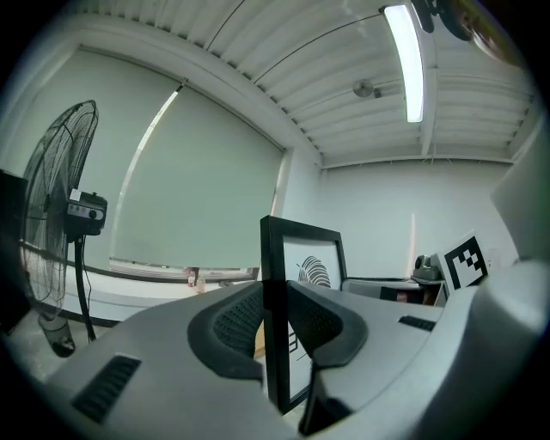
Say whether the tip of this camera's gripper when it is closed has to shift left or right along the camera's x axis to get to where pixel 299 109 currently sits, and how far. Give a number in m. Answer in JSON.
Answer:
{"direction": "right", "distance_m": 0.366}

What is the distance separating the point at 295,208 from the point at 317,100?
69.87 inches

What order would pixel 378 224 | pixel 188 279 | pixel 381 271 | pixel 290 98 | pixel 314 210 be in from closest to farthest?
pixel 188 279 < pixel 290 98 < pixel 381 271 < pixel 378 224 < pixel 314 210

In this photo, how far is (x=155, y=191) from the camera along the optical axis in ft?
3.284

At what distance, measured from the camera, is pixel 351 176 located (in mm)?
2581

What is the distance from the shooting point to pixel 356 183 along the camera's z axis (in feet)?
8.163

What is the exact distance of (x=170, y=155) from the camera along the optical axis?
106.1cm

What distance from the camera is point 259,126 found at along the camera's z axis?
1.829m

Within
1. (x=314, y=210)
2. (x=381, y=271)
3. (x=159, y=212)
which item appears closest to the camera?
(x=159, y=212)

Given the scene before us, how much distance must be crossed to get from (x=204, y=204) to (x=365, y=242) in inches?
106.47

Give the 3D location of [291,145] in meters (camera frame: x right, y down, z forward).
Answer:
(0.292, -1.350, 2.228)

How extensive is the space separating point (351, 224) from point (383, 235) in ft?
2.089

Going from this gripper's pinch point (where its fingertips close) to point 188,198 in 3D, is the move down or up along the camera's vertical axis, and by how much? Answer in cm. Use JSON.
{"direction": "up", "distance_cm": 26.2}

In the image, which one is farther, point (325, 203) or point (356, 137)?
point (325, 203)

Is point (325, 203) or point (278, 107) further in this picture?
point (325, 203)

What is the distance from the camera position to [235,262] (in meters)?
1.729

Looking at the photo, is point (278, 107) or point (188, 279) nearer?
point (188, 279)

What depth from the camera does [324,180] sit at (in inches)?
115.18

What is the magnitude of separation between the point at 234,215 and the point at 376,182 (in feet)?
9.049

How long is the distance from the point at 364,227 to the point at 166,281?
10.551 feet

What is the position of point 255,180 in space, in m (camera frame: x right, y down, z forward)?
(-0.308, -0.577, 1.909)

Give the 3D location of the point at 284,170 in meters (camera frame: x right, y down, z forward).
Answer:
(0.142, -0.845, 2.228)

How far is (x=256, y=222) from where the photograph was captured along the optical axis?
1967mm

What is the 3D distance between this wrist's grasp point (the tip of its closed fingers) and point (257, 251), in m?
1.977

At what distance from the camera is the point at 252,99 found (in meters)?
1.374

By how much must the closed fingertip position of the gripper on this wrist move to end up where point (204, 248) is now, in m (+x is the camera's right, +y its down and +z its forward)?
(-0.851, 0.312, 1.301)

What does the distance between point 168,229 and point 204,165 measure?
0.811 metres
